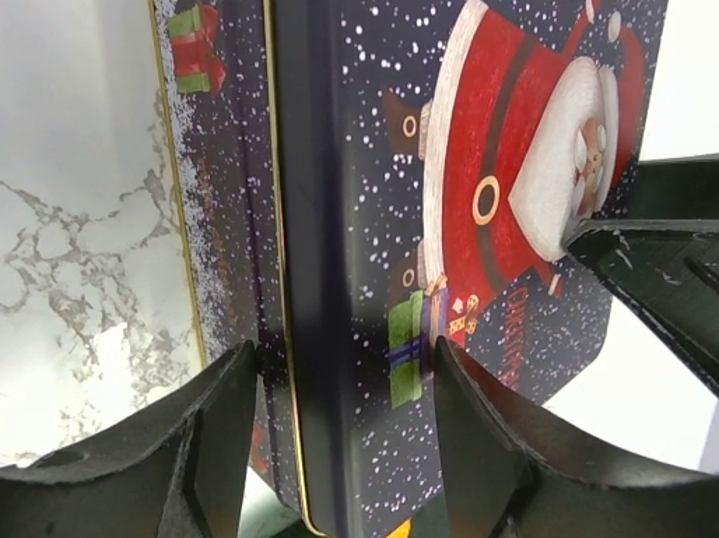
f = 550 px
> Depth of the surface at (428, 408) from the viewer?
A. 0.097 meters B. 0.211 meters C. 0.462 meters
A.
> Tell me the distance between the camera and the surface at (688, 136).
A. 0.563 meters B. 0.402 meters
B.
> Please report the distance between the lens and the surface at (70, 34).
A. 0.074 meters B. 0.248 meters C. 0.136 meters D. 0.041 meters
C.
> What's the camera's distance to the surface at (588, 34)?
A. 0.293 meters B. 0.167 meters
B.
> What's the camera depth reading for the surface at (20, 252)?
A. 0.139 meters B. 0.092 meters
A.
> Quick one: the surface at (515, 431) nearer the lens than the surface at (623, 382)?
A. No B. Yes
B.
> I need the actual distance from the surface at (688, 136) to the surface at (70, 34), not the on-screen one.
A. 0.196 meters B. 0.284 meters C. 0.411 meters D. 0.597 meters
C.
